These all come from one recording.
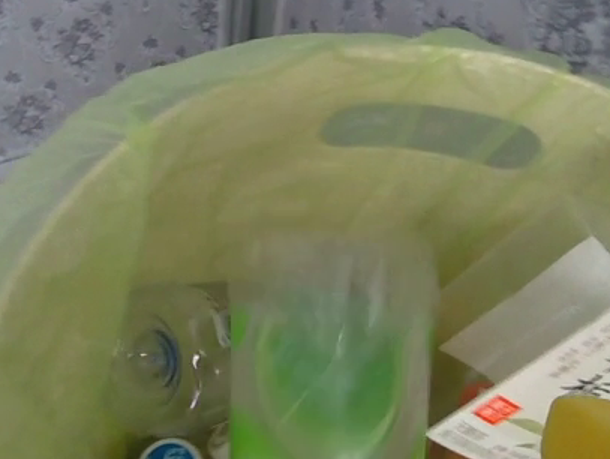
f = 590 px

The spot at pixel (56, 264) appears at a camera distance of 15.0 centimetres.
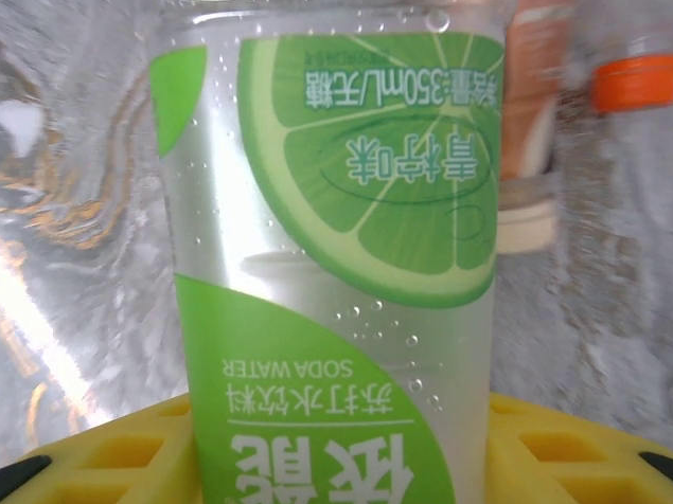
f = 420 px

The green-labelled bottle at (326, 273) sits 5.7 centimetres from the camera.
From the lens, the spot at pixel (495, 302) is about 18.9 centimetres away.
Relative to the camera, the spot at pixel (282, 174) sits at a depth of 5.6 centimetres.
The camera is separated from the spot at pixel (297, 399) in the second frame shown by 5.9 centimetres.
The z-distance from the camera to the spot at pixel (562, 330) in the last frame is 19.3 centimetres.
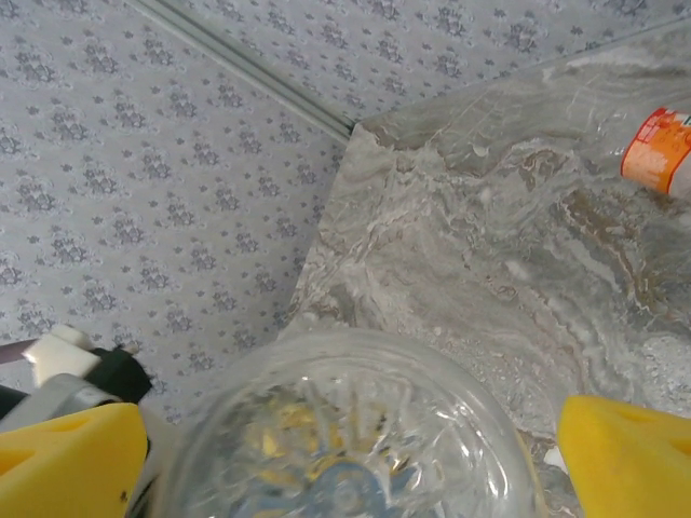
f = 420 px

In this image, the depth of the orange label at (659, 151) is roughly 31.8 centimetres.
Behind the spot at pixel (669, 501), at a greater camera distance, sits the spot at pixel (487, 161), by 45.8 centimetres.
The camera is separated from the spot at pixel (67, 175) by 62.6 centimetres.
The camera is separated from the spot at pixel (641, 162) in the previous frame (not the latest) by 19.3 centimetres.
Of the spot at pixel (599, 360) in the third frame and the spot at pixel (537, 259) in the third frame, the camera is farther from the spot at pixel (537, 259) in the third frame.
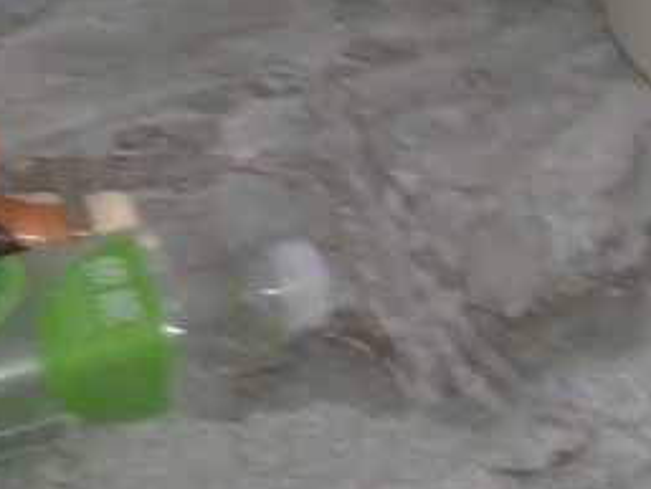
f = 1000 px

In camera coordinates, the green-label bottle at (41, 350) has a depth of 29.9 centimetres.
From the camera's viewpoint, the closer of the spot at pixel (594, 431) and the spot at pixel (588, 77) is the spot at pixel (594, 431).
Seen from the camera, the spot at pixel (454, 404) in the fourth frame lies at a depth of 37.8 centimetres.
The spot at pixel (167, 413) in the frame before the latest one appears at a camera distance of 73.5 centimetres.
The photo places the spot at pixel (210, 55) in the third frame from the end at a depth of 5.4 centimetres.
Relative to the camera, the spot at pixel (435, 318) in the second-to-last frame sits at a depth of 49.9 centimetres.
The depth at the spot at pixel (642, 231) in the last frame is 45.2 centimetres.
